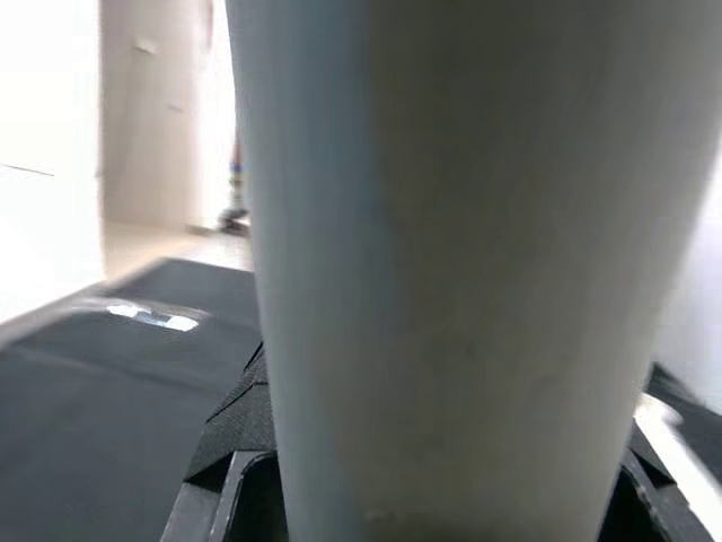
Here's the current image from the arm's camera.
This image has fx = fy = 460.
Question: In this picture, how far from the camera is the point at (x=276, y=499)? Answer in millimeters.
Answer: 64

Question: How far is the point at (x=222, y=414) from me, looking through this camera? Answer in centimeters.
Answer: 7.2

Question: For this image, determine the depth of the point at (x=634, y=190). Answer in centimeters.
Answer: 4.4

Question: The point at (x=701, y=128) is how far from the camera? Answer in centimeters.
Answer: 4.4

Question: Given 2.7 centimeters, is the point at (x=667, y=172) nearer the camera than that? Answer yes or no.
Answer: No

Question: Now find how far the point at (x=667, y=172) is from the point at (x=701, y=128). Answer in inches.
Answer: 0.2

